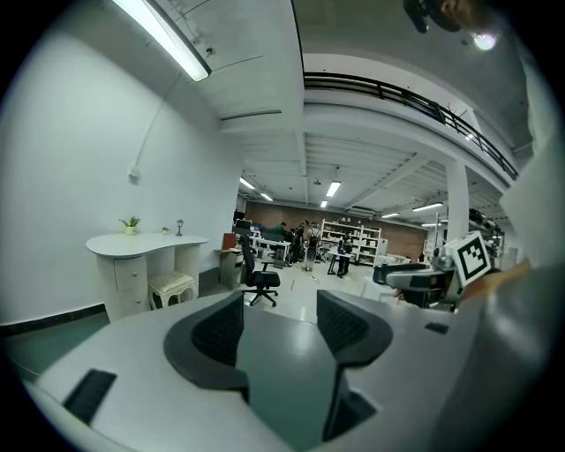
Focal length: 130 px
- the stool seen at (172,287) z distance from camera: 88 cm
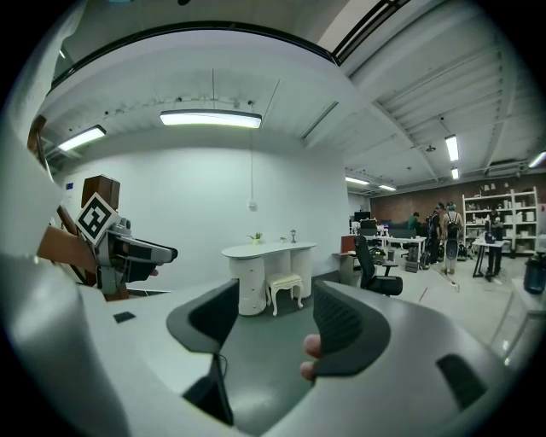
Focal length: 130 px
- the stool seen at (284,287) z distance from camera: 134 cm
